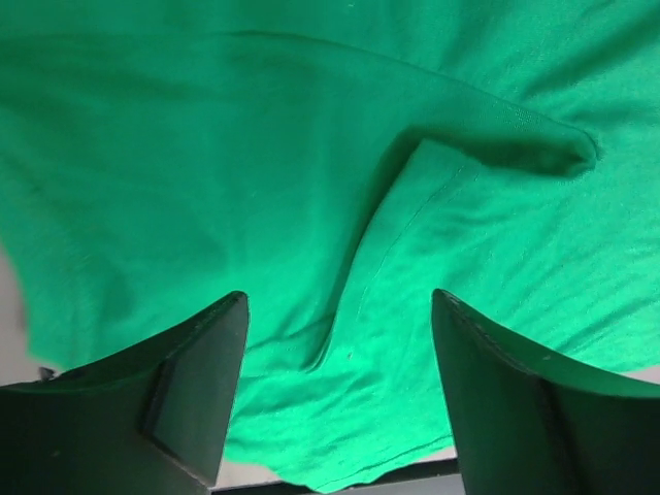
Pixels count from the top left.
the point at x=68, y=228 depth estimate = 14.3 centimetres
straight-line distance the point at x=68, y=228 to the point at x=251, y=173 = 6.8 centimetres
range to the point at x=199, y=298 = 17.7 centimetres
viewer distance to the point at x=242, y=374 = 22.1 centimetres
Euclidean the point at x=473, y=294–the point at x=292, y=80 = 14.4 centimetres
